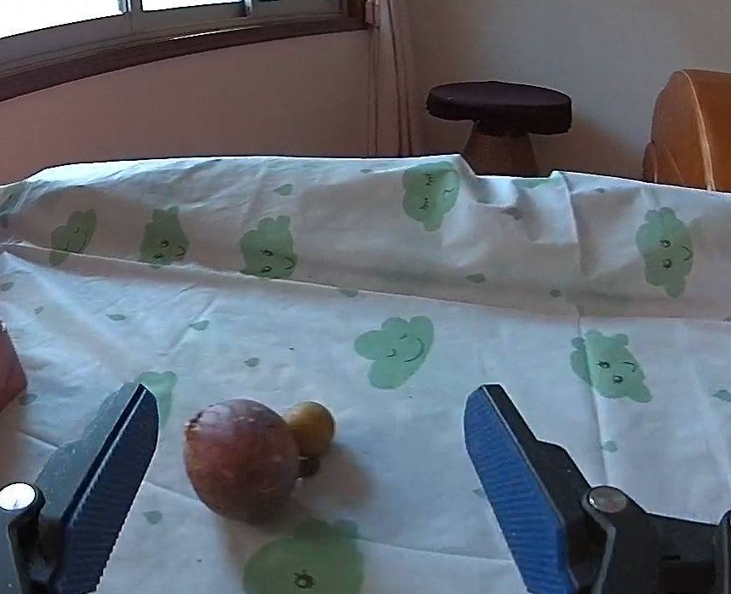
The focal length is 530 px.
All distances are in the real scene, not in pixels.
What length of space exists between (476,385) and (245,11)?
1813mm

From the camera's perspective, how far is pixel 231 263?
386mm

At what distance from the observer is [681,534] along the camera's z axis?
7.3 cm

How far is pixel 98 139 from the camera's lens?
123.4 cm

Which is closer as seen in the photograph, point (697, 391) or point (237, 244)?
point (697, 391)

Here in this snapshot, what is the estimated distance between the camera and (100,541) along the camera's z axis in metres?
0.077

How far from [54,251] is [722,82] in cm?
149.1

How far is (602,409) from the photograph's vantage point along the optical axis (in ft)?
0.806

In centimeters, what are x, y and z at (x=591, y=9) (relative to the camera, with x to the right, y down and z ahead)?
(104.9, -123.8, 191.6)

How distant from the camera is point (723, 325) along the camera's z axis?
0.298 m

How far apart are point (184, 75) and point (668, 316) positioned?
150.9cm

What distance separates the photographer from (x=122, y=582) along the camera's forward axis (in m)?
0.166

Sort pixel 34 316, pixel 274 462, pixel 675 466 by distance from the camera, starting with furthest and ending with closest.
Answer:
pixel 34 316 → pixel 675 466 → pixel 274 462

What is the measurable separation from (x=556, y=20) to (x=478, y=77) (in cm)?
48.5

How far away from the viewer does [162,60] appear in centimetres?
133.3

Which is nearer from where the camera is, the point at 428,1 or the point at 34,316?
the point at 34,316

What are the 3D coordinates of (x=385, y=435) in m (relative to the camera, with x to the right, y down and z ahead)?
(0.010, 0.066, 0.243)

